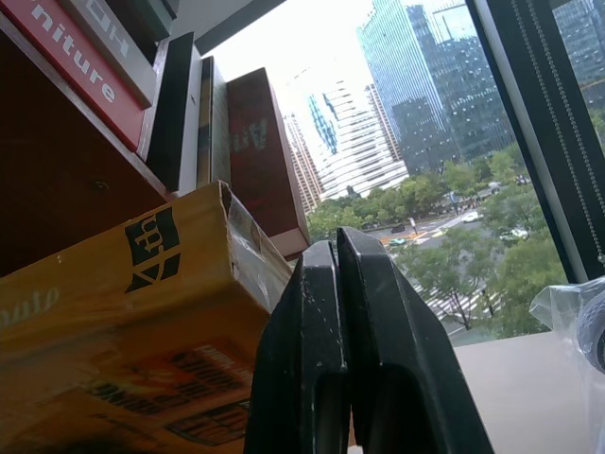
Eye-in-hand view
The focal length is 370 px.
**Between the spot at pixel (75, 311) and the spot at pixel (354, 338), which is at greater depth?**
Looking at the spot at pixel (75, 311) and the spot at pixel (354, 338), the one further back is the spot at pixel (75, 311).

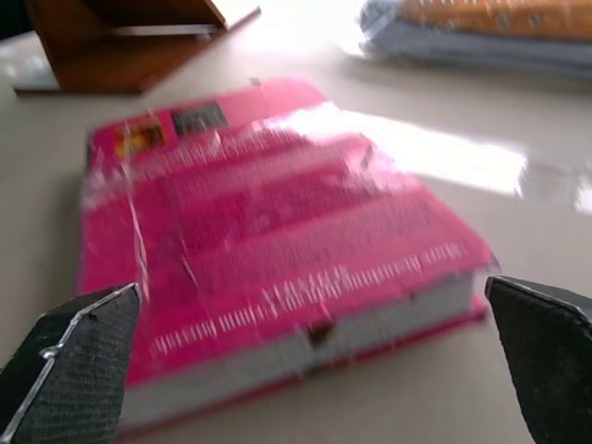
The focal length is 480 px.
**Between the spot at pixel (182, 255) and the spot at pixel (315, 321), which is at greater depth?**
Looking at the spot at pixel (182, 255) and the spot at pixel (315, 321), the one further back is the spot at pixel (182, 255).

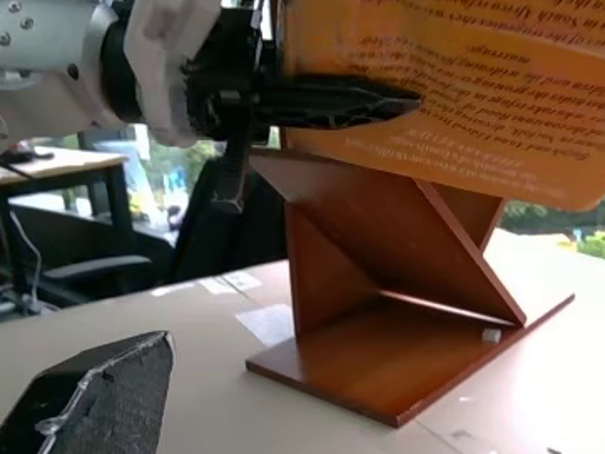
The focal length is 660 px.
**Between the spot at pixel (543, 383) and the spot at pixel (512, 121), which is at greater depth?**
Looking at the spot at pixel (543, 383) and the spot at pixel (512, 121), the one further back is the spot at pixel (543, 383).

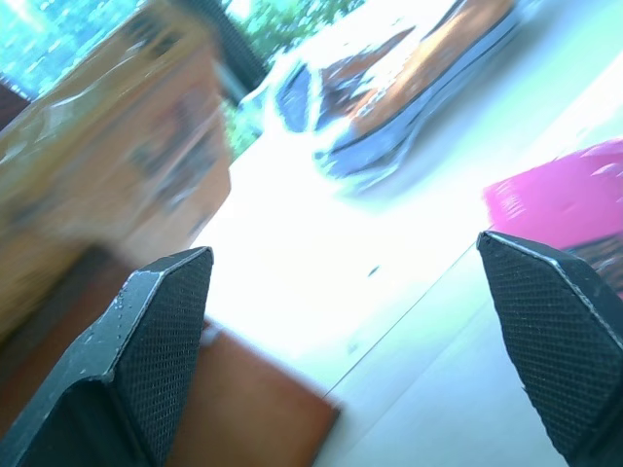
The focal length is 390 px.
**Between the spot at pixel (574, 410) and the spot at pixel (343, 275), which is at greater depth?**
Looking at the spot at pixel (574, 410) and the spot at pixel (343, 275), the one further back is the spot at pixel (343, 275).

